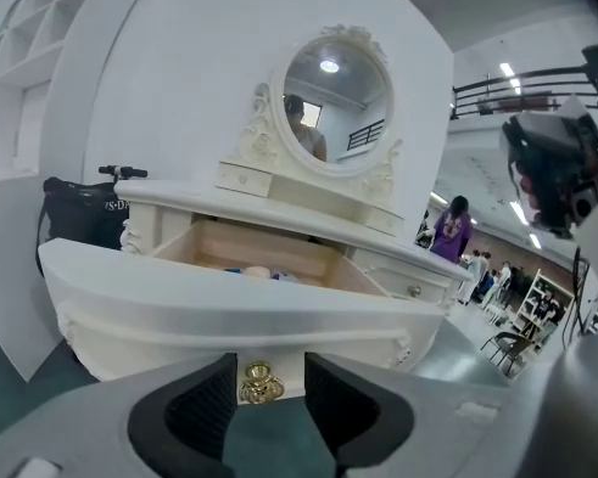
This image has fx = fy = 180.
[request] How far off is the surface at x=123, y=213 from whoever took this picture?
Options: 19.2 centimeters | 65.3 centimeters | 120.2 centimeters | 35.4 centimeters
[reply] 35.4 centimeters
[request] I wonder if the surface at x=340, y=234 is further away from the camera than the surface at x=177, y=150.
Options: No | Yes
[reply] No
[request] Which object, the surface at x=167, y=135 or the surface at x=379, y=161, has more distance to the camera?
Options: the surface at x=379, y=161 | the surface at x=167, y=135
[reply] the surface at x=379, y=161
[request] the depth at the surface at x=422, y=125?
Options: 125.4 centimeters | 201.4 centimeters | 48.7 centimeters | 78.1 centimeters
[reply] 78.1 centimeters
